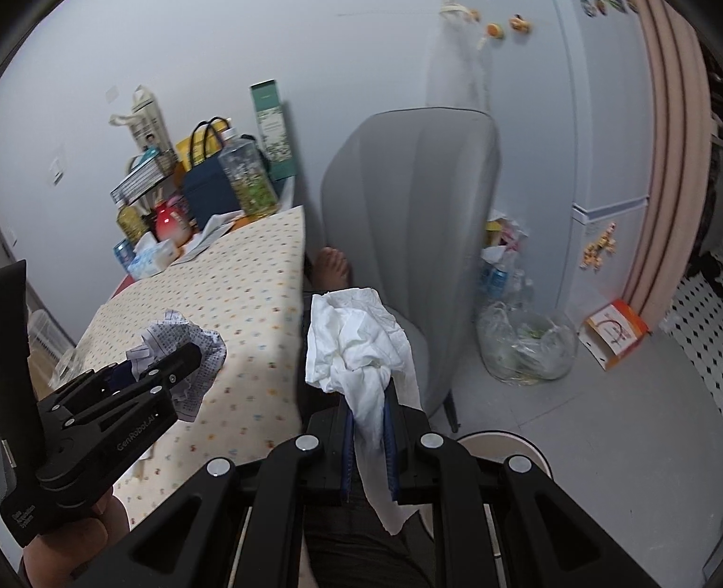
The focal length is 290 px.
Operator: what's the real distance the pale bin @ (x=501, y=443) to the point at (x=351, y=297)
(Unit: centimetres)
Robot: 50.3
Operator: Find the depth of the point at (x=417, y=290). (Unit: centimetres)
Robot: 60.5
Operator: In this picture, how far from the camera is the pale bin @ (x=501, y=443) in centimetres?
Robot: 45.4
Operator: Tell which is farther away: the white tissue @ (x=354, y=342) or the point at (x=217, y=442).
Robot: point at (x=217, y=442)
Operator: At what distance from the camera does the point at (x=261, y=231) appear in centimetres?
Robot: 56.7
